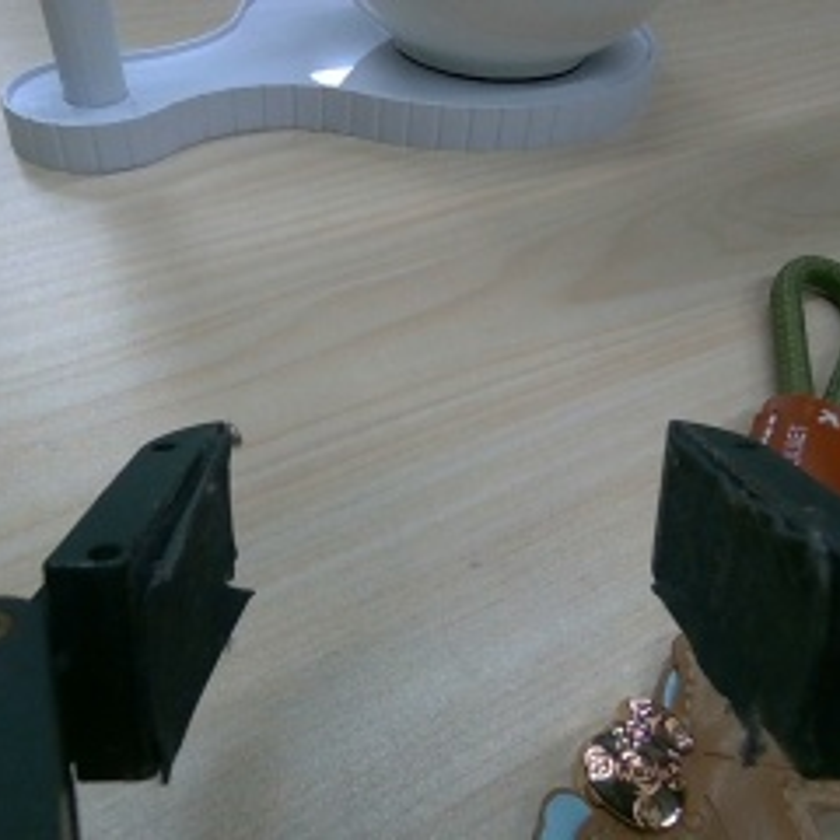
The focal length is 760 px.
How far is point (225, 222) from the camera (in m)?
0.218
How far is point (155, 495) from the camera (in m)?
0.077
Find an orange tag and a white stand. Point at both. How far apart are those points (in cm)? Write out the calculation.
Orange tag: at (820, 435), depth ≈ 15.1 cm
White stand: at (299, 64), depth ≈ 26.7 cm
Difference across the image ≈ 17.4 cm
Depth difference = 26.7 - 15.1 = 11.6 cm
Distance = sqrt(difference across the image^2 + depth difference^2) = sqrt(17.4^2 + 11.6^2) = 20.9 cm
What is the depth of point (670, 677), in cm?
12.2
